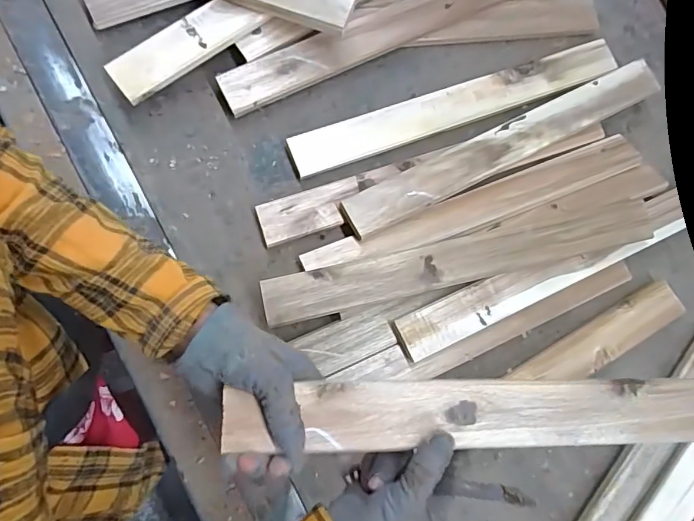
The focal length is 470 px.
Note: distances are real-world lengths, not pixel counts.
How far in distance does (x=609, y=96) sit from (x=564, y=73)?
0.07 m

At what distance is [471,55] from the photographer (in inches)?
24.65

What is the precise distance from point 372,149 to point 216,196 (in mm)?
195

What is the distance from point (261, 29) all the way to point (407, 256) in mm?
318

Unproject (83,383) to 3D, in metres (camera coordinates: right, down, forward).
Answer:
(-0.201, 0.094, 0.359)

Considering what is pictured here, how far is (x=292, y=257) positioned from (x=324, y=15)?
27.1 centimetres

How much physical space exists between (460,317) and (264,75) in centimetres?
36.1

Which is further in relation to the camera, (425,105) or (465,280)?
(425,105)

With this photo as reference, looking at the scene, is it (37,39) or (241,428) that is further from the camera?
(37,39)

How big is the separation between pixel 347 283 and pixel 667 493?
0.43m

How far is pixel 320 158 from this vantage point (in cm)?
56.5

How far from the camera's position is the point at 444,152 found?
0.57 m

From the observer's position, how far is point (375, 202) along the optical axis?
542mm

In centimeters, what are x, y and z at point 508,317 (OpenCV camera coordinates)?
(18.9, 6.7, 54.8)

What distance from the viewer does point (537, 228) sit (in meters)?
0.55

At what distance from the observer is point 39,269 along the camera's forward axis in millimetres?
311

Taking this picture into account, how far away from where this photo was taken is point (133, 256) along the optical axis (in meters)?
0.33

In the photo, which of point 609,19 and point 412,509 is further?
point 609,19

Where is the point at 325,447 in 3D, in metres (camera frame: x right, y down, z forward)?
(-0.016, 0.137, 0.345)

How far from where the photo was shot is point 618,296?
0.60 metres

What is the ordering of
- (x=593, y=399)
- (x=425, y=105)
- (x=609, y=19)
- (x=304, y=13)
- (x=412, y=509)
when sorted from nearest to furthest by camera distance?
(x=412, y=509)
(x=593, y=399)
(x=304, y=13)
(x=425, y=105)
(x=609, y=19)

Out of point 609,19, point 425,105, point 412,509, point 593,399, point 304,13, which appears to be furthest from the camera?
point 609,19

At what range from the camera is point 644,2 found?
0.70 m
